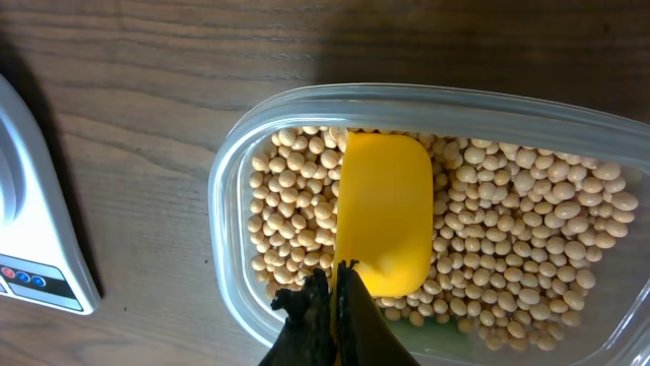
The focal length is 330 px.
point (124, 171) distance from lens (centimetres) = 21.4
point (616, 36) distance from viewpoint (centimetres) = 13.3
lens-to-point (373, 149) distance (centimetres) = 11.9
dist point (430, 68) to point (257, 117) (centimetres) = 9.1
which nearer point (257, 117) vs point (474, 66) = point (257, 117)
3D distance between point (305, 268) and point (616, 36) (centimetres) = 16.1
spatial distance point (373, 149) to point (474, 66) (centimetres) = 7.1
